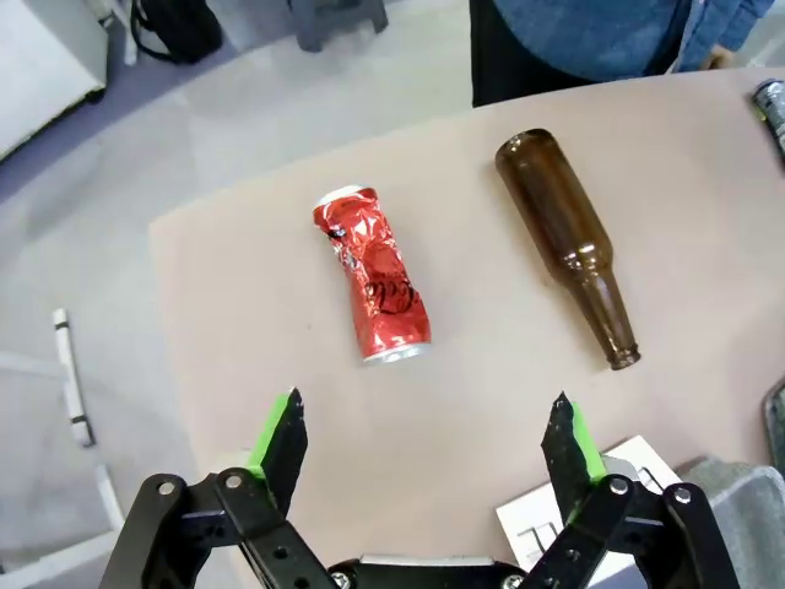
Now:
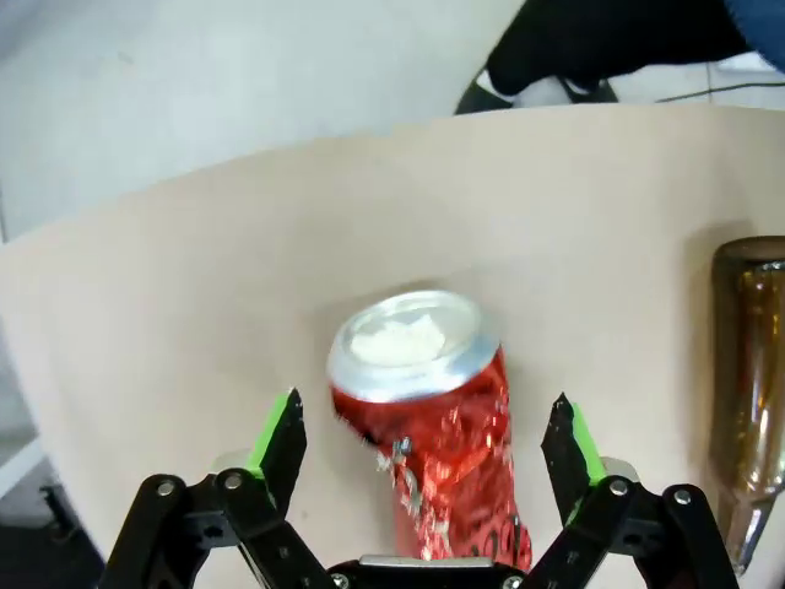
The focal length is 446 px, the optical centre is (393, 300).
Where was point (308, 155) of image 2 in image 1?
[309, 163]
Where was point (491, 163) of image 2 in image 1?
[380, 154]
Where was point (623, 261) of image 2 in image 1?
[449, 179]
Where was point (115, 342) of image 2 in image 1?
[222, 250]
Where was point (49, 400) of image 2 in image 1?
[175, 292]
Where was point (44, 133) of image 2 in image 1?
[112, 275]
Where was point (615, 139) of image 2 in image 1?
[434, 133]
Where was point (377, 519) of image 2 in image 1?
[350, 324]
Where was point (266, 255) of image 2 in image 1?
[294, 201]
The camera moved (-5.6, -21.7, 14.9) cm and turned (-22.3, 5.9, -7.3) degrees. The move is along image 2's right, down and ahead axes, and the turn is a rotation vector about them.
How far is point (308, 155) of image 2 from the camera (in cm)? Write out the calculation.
Match in image 1: (309, 163)
Lens distortion: small
Corrected for the turn = (309, 163) rotated by (22.3, -5.9, 7.3) degrees = (269, -91)
Parallax in y = -91 - 155 = -246 px
Pixels from centre = -91 - 300 = -391 px
Depth = (focal length × move down - pixels from centre × move ahead) / parallax = (446 × (-21.7) - (-391) × 14.9) / (-246) = (-9678.2 - (-5825.9)) / (-246) = -3852.3 / (-246) = 15.7 cm
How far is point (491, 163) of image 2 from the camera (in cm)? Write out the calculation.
Match in image 1: (380, 154)
Lens distortion: small
Corrected for the turn = (380, 154) rotated by (22.3, -5.9, 7.3) degrees = (361, -86)
Parallax in y = -86 - 163 = -249 px
Pixels from centre = -86 - 300 = -386 px
Depth = (focal length × move down - pixels from centre × move ahead) / parallax = (446 × (-21.7) - (-386) × 14.9) / (-249) = (-9678.2 - (-5751.4)) / (-249) = -3926.8 / (-249) = 15.8 cm
